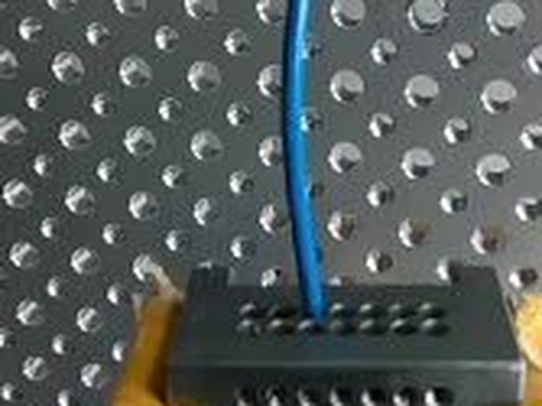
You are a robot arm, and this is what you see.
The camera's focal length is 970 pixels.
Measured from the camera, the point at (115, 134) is 28.2 cm away.
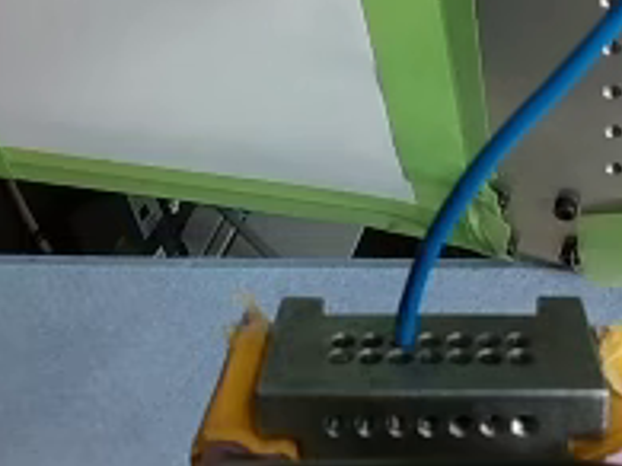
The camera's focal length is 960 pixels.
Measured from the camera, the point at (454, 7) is 34.3 cm away.
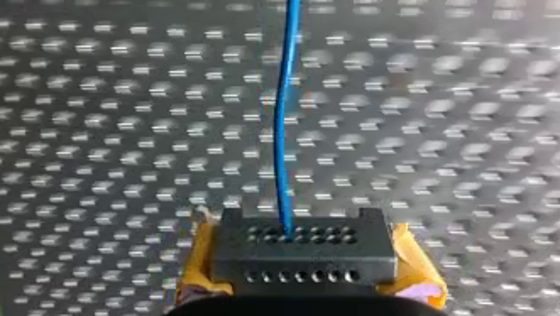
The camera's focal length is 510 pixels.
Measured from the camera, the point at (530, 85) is 22.4 cm away.
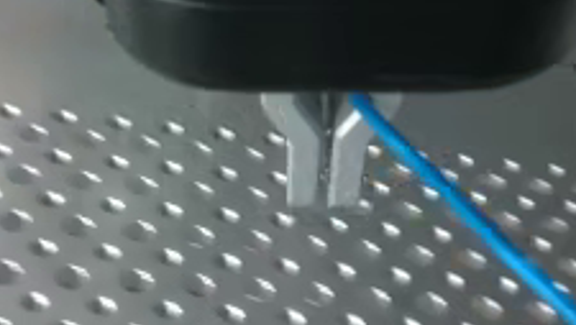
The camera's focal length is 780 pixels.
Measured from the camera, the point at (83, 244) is 25.3 cm away.
